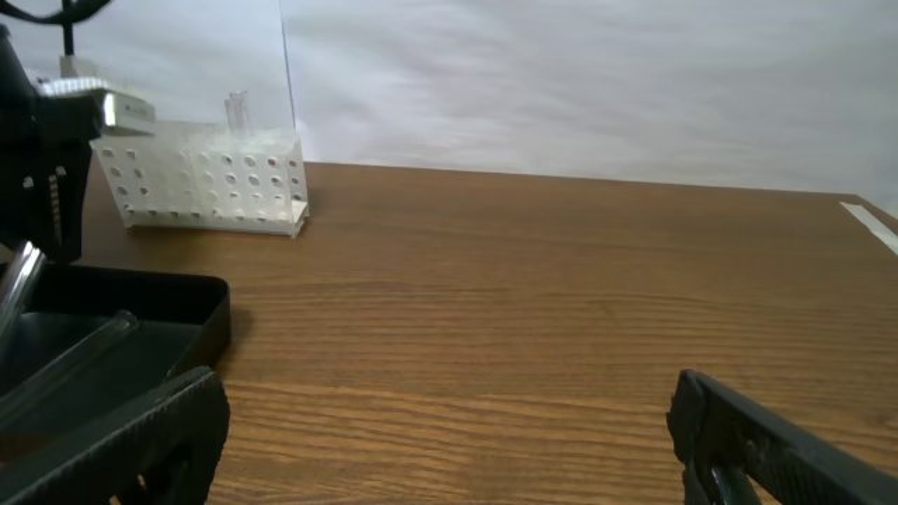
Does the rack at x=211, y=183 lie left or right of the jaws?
Left

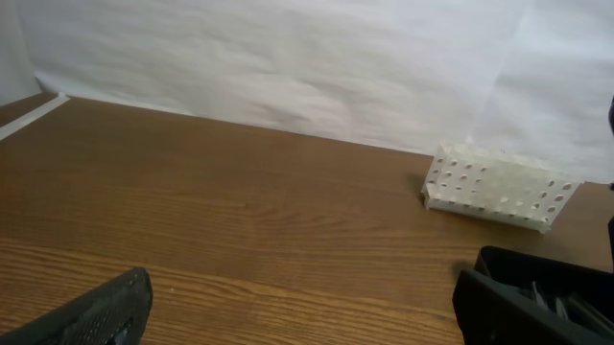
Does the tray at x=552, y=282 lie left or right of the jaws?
Right

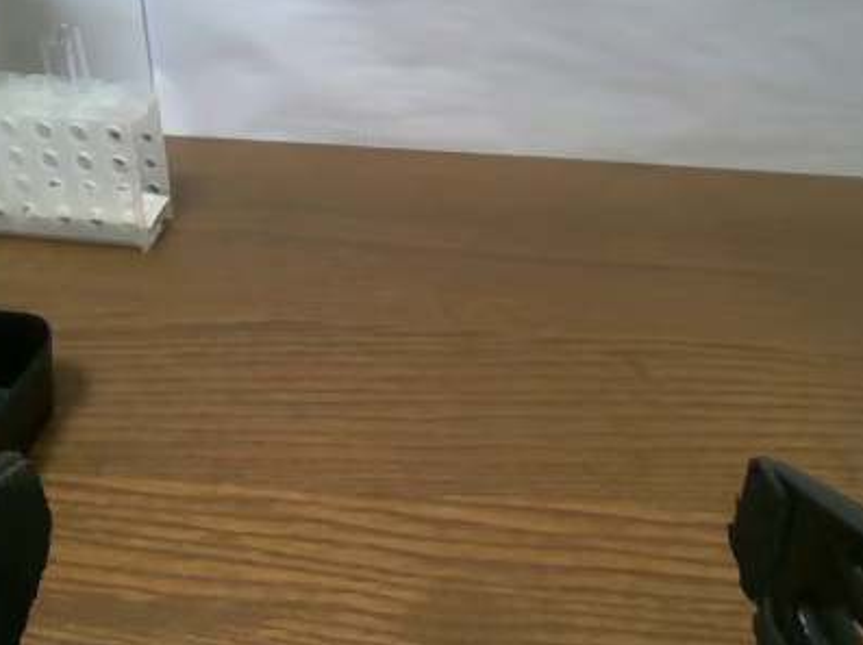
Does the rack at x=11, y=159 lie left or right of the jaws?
Left

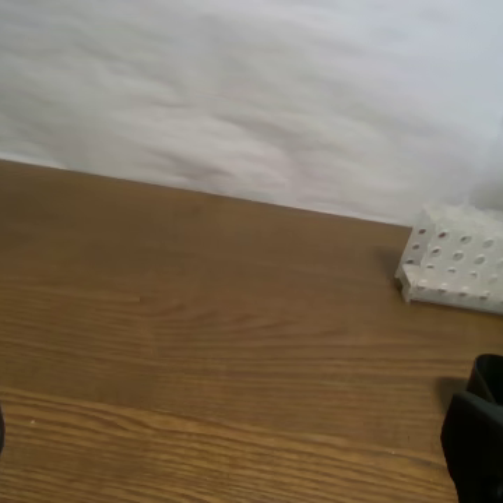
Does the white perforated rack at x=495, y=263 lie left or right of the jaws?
Right

